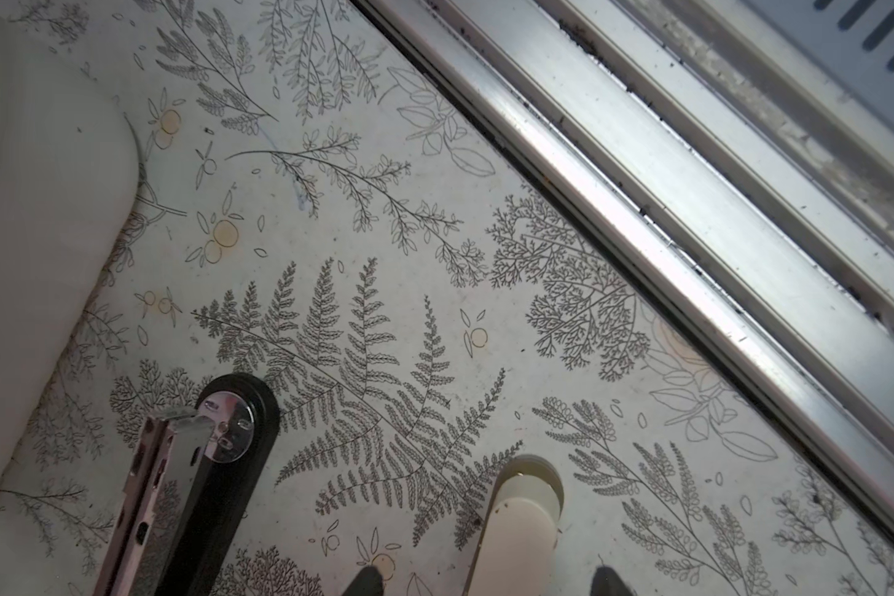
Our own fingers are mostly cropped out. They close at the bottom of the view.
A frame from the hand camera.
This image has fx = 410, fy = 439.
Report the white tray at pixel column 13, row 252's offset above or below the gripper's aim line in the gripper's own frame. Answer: Up 0.050 m.
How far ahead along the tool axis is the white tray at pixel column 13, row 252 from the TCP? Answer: About 0.094 m.
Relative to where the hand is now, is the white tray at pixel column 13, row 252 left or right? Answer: Left.
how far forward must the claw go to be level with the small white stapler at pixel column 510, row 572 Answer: About 0.026 m.
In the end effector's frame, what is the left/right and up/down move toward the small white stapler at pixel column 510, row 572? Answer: Right 0.008 m / down 0.030 m.
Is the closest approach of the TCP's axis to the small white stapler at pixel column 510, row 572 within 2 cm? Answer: No.
